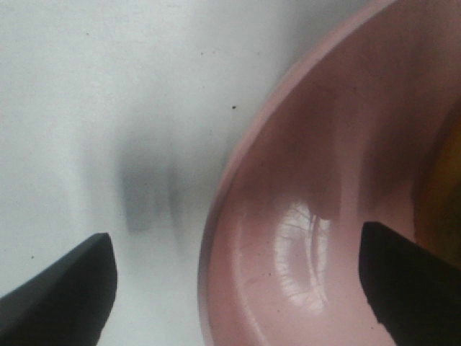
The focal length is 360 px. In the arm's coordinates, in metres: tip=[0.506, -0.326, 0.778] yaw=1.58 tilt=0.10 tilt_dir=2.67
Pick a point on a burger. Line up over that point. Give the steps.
Burger: at (444, 187)
Spot straight below the gripper: (228, 233)
Error right in the picture ~ 0.074 m
Error up in the picture ~ 0.020 m
Picture right, in the arm's axes = (cos(yaw), sin(yaw)) = (cos(1.58), sin(1.58)) = (-0.009, 1.000)
Picture up, in the arm's axes = (-sin(yaw), cos(yaw)) = (-1.000, -0.009)
Move = error right * picture right + error up * picture up = 0.074 * (-0.009, 1.000) + 0.020 * (-1.000, -0.009) = (-0.021, 0.074) m
Target = tip + move = (0.506, -0.326) + (-0.021, 0.074) = (0.485, -0.252) m
Distance to move = sqrt((-0.021)**2 + 0.074**2) = 0.077 m
Already lined up (within 0.02 m)? 0.077 >= 0.02, so no
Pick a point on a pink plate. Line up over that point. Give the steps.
Pink plate: at (289, 238)
Spot straight below the gripper: (228, 233)
Error right in the picture ~ 0.024 m
Error up in the picture ~ -0.003 m
Picture right, in the arm's axes = (cos(yaw), sin(yaw)) = (cos(1.58), sin(1.58)) = (-0.009, 1.000)
Picture up, in the arm's axes = (-sin(yaw), cos(yaw)) = (-1.000, -0.009)
Move = error right * picture right + error up * picture up = 0.024 * (-0.009, 1.000) + (-0.003) * (-1.000, -0.009) = (0.003, 0.024) m
Target = tip + move = (0.506, -0.326) + (0.003, 0.024) = (0.509, -0.302) m
Distance to move = sqrt(0.003**2 + 0.024**2) = 0.024 m
Already lined up (within 0.02 m)? 0.024 >= 0.02, so no
